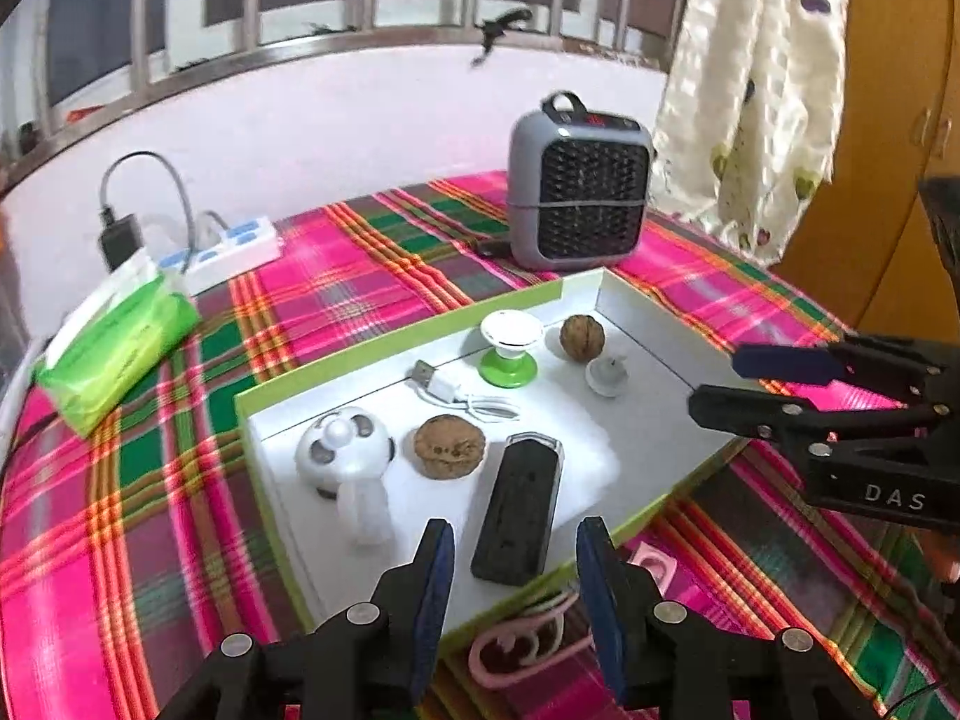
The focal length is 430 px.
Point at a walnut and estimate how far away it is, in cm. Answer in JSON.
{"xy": [450, 445], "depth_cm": 18.3}
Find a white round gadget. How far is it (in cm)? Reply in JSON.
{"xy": [348, 445], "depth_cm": 18.4}
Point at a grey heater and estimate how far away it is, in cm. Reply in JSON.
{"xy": [578, 174], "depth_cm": 27.5}
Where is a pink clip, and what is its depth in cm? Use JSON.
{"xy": [520, 629], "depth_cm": 14.1}
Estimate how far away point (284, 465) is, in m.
0.194
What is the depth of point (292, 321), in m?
0.271
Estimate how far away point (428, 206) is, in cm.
43.5
